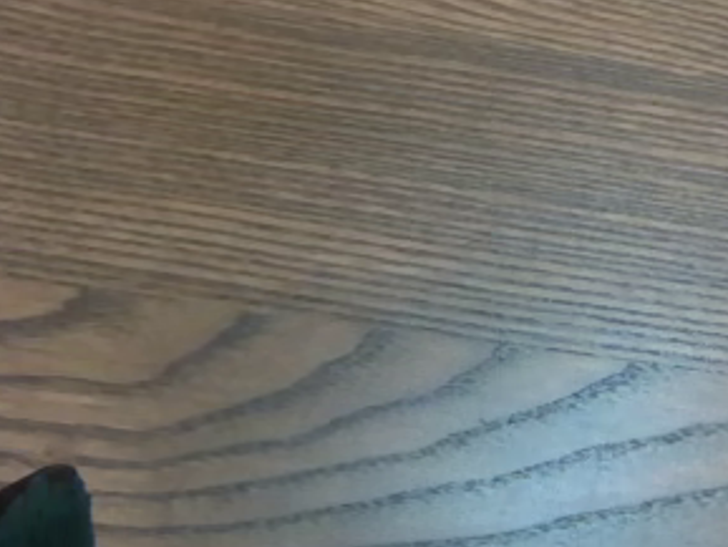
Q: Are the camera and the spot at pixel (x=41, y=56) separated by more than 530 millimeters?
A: no
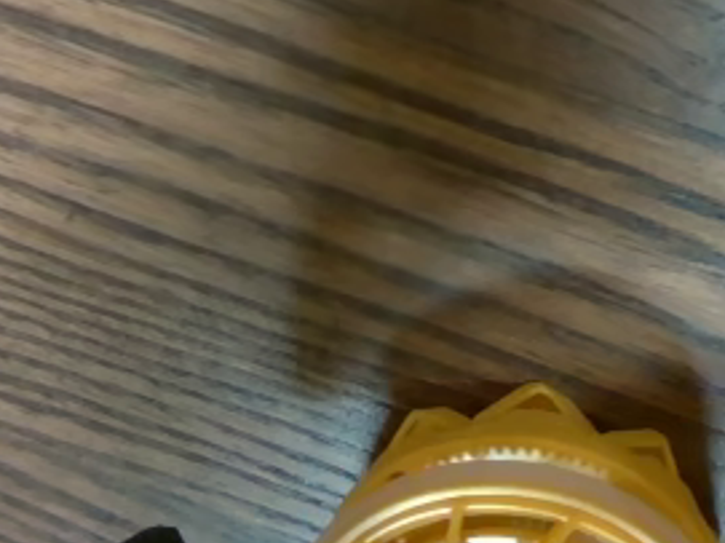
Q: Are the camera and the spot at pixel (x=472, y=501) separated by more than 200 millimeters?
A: no
